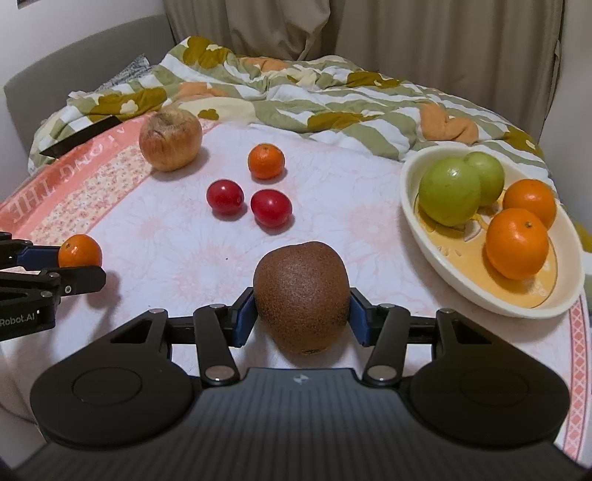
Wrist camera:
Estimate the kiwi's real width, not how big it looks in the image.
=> 43 mm
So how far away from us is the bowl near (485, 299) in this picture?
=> 136 mm
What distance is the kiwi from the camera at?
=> 119 mm
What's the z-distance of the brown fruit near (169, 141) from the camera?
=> 247 mm
